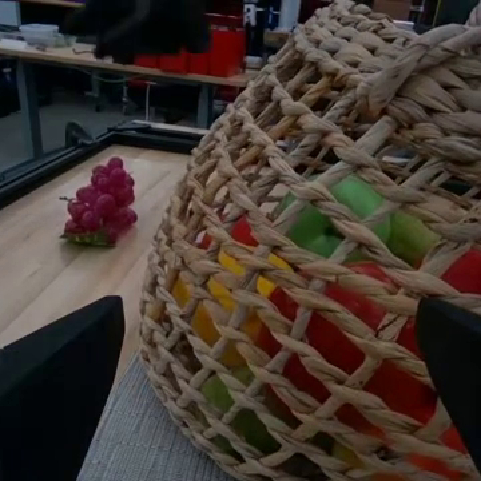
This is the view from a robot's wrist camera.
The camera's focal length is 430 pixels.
> Is the gripper going to be short of the tan wicker basket at (370,94) even after moving 3 inches in the direction it points? Yes or no?
No.
> Operator here: in the gripper camera, should I jog up or down to aim at the tan wicker basket at (370,94)?
up
> What lateral offset separates the tan wicker basket at (370,94) from the gripper's fingertips? Give it in inches. Use signs: + is right.
1.2
